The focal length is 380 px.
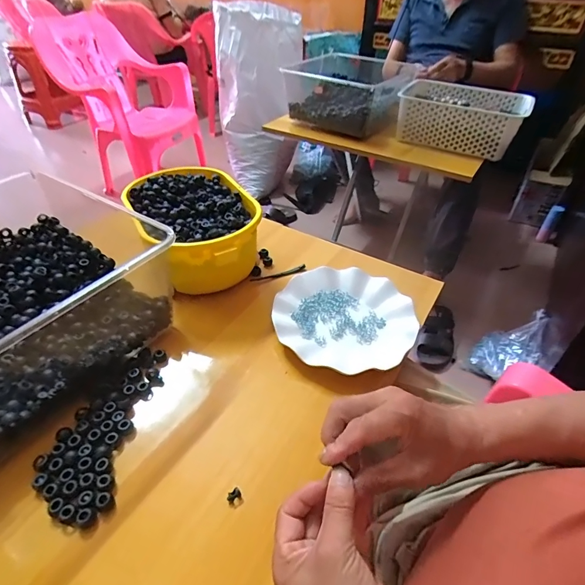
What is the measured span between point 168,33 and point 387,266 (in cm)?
240.4

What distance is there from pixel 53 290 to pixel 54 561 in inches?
11.65

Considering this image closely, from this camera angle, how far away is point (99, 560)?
1.020 feet

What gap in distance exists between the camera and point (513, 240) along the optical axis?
145.5cm

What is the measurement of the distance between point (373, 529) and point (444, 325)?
82.9 centimetres

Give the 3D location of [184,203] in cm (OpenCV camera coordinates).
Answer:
(-16.1, -13.3, 56.7)

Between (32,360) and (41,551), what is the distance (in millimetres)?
185

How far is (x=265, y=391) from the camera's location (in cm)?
43.4

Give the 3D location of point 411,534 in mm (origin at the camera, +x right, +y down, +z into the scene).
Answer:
(111, 227, 355)

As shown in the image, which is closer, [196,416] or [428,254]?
[196,416]

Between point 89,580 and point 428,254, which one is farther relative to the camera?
point 428,254

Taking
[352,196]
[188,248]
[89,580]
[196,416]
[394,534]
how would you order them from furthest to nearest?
1. [352,196]
2. [188,248]
3. [196,416]
4. [394,534]
5. [89,580]

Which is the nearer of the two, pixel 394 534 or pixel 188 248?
pixel 394 534

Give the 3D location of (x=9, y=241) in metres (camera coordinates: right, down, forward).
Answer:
(-0.392, -0.071, 0.524)

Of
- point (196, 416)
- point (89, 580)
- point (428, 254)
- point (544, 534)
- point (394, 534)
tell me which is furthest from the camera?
point (428, 254)

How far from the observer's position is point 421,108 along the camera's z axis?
36.61 inches

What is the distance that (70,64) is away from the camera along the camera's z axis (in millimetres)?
1553

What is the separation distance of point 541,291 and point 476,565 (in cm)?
142.6

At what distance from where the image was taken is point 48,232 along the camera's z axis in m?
0.538

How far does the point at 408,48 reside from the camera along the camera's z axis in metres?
1.569

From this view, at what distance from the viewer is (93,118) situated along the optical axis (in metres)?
1.694

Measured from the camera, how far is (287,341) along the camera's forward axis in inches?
18.17

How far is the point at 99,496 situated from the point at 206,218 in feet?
1.166
